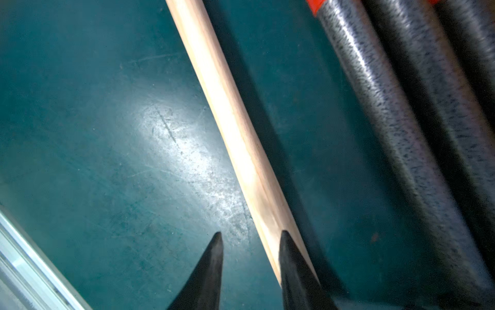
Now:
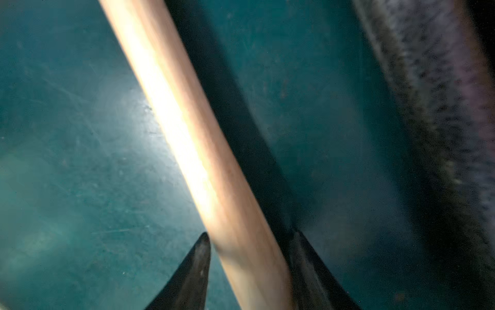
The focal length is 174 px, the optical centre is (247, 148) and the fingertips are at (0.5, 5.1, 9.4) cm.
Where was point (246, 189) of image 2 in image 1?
[266, 158]
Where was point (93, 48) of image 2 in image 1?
[173, 69]
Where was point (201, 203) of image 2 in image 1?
[239, 167]
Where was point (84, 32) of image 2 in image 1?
[168, 59]
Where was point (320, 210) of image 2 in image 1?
[315, 179]
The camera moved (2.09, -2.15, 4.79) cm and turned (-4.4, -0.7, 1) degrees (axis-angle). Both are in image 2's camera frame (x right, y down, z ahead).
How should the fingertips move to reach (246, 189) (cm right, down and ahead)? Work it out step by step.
Same point in image 1: (266, 158)
Lens distortion: small
With the camera's turn undone = (266, 158) rotated by (4.4, 0.7, -1) degrees = (268, 144)
Disparity in y = 144 - 189 = -45 px
Pixels from centre = 144 - 148 = -4 px
Depth = (focal length * move down - pixels from centre * move ahead) / disparity = (174 * (-2.15) - (-4) * 4.79) / (-45) = (-374.1 - (-19.16)) / (-45) = -354.94 / (-45) = 7.9 cm
Right of the camera ~ 0.0 cm
Down from the camera ~ 1.7 cm
From the fingertips = (right, down, depth) - fingertips = (0.0, 1.7, 7.9) - (0.5, 5.1, 9.4) = (-0.5, -3.4, -1.5) cm
Would the fingertips close on that exact spot? no
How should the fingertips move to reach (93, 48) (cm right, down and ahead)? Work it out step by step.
Same point in image 1: (173, 69)
Lens distortion: small
With the camera's turn undone = (173, 69) rotated by (4.4, 0.7, -1) degrees = (171, 54)
Disparity in x = 171 - 93 = 78 px
Pixels from centre = 171 - 247 = -76 px
Depth = (focal length * move right - pixels from centre * move ahead) / disparity = (174 * 2.09 - (-76) * 4.79) / 78 = (363.66 - (-364.04)) / 78 = 727.7 / 78 = 9.3 cm
Right of the camera ~ -8.3 cm
Down from the camera ~ -5.0 cm
From the fingertips = (right, down, depth) - fingertips = (-8.3, -5.0, 9.3) - (0.5, 5.1, 9.4) = (-8.8, -10.1, -0.1) cm
Would the fingertips close on that exact spot? no
